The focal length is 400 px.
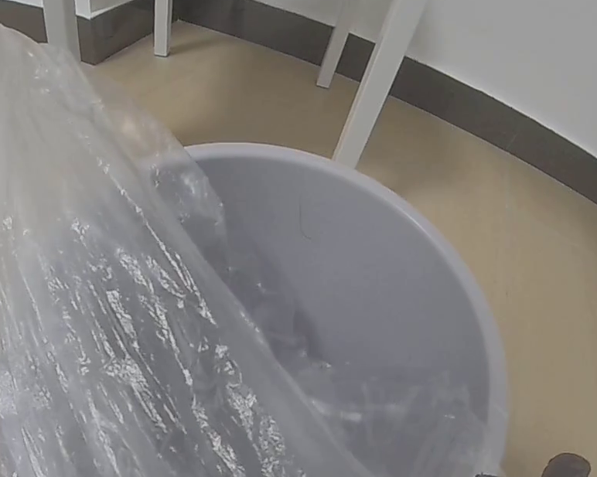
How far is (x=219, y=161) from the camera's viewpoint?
22.2cm

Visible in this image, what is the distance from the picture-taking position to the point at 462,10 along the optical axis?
68.3 centimetres

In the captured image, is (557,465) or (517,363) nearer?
(557,465)

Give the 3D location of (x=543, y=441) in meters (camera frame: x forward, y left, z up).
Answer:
(0.405, -0.306, -0.241)

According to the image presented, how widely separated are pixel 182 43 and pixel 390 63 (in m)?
0.582

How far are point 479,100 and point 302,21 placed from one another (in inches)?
15.72

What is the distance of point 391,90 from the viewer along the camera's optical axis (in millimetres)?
834

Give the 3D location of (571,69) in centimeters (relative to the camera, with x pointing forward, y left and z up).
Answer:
(66.6, -52.6, 33.9)

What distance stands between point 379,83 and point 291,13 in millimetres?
513

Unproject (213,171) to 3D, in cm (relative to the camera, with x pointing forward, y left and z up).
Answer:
(22.4, 4.8, 3.9)

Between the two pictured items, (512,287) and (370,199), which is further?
(512,287)

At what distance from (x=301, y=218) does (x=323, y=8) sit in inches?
26.97

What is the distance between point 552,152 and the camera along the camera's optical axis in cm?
78.7

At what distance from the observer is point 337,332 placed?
292mm

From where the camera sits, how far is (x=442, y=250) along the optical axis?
0.707ft

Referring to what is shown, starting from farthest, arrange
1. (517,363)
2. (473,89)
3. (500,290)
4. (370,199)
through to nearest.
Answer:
1. (473,89)
2. (500,290)
3. (517,363)
4. (370,199)

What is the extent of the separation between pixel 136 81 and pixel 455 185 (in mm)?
596

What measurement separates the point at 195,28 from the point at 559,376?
3.188ft

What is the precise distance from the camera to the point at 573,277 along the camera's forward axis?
2.029 feet

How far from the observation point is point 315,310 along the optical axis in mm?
297

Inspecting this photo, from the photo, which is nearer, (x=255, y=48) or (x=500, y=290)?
(x=500, y=290)

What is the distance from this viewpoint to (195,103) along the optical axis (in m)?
0.655

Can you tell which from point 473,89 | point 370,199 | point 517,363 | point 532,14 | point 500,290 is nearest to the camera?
point 370,199
